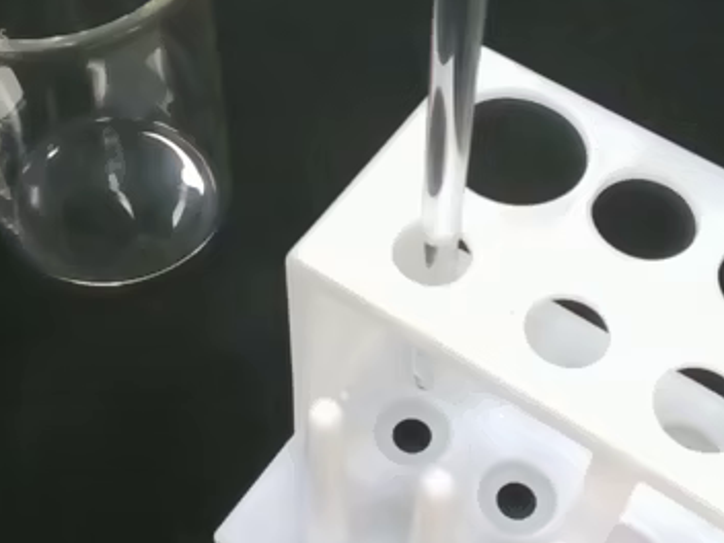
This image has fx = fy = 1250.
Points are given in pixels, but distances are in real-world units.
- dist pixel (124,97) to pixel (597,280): 11.5 centimetres
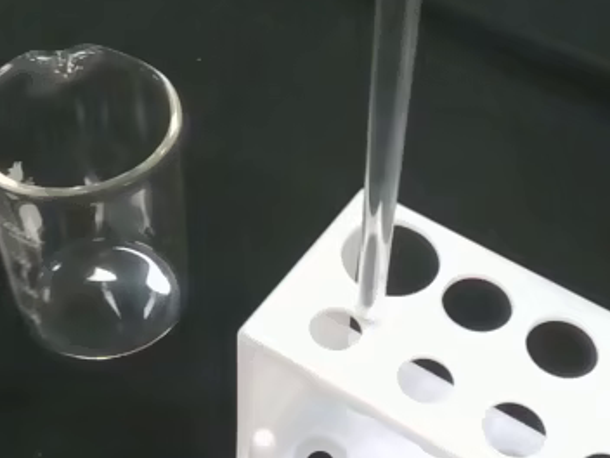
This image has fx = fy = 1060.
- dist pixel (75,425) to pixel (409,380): 14.0 centimetres
